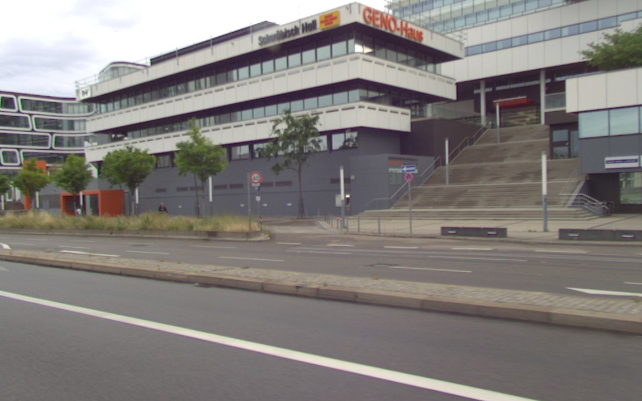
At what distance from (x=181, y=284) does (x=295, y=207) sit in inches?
1759

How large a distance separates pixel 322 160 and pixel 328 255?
35.5m

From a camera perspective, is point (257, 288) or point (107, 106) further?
point (107, 106)

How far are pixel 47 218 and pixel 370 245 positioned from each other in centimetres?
3158

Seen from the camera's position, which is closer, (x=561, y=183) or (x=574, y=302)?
(x=574, y=302)

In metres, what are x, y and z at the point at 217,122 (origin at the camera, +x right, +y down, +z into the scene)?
(-11.12, -8.07, 60.42)

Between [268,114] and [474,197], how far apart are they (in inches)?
877

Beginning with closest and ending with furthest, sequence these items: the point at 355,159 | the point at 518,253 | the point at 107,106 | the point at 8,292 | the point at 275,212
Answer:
the point at 8,292 → the point at 518,253 → the point at 355,159 → the point at 275,212 → the point at 107,106

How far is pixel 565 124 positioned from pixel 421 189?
41.5 ft

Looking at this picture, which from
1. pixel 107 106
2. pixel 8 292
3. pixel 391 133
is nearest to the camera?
pixel 8 292

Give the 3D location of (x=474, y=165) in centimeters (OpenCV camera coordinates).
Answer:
(1350, -302, 5028)

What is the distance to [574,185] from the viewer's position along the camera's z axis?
39954mm

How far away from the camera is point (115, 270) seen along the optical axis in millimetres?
13519

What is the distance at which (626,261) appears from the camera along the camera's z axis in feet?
47.1

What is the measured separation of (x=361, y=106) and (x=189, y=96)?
25.0 m

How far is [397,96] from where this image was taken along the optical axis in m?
59.2

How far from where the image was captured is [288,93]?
54293 mm

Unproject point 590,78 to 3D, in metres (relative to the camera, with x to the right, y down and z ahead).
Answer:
(18.17, -8.01, 38.83)

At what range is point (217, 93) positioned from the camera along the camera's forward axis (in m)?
59.2

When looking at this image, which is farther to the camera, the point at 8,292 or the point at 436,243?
the point at 436,243

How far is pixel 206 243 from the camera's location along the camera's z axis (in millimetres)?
24547

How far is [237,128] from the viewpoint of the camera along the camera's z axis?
58.5 m

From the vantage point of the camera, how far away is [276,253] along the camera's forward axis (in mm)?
18369
